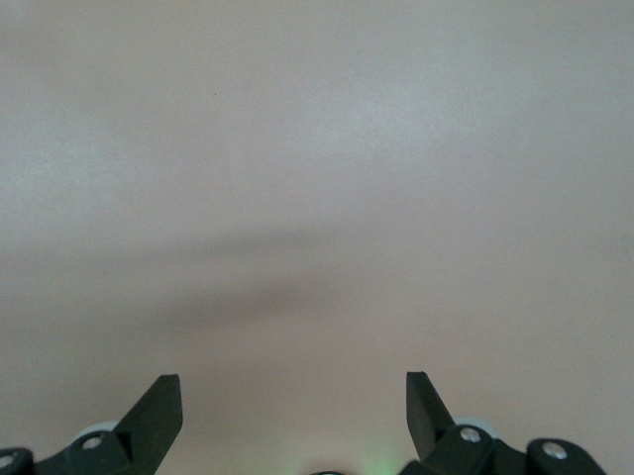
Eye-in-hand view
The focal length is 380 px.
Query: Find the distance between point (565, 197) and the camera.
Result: 58.2 centimetres
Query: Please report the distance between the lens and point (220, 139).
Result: 58.2 centimetres
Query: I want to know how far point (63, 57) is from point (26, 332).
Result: 45.5 centimetres
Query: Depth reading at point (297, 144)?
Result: 58.2 centimetres
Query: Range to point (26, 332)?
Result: 65.0 centimetres
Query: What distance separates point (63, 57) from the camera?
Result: 56.5 centimetres
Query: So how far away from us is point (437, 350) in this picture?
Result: 63.8 centimetres
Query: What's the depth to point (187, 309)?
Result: 63.7 centimetres
